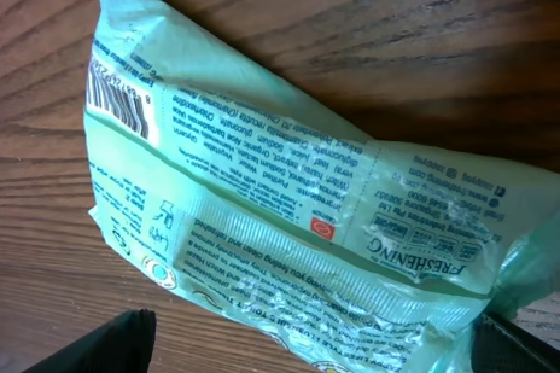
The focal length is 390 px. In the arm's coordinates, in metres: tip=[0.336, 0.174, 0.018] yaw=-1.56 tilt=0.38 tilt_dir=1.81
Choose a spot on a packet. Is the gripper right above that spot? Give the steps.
Packet: pixel (314, 239)
Where the gripper would land: (309, 332)
Gap right in the image: about -0.001 m
Gap up in the image: about 0.025 m
Image right, in the arm's axes = (cos(yaw), sin(yaw)) = (cos(-1.56), sin(-1.56)) = (0.011, -1.000)
Image up, in the arm's axes = (-sin(yaw), cos(yaw)) = (1.000, 0.011)
Move = gap right * image right + gap up * image up = -0.001 * (0.011, -1.000) + 0.025 * (1.000, 0.011) = (0.025, 0.001) m
Goal = tip + move = (0.336, 0.174) + (0.025, 0.001) = (0.361, 0.175) m
Distance to move = sqrt(0.025^2 + 0.001^2) = 0.025 m
Lined up (within 0.02 m)? 0.025 >= 0.02, so no
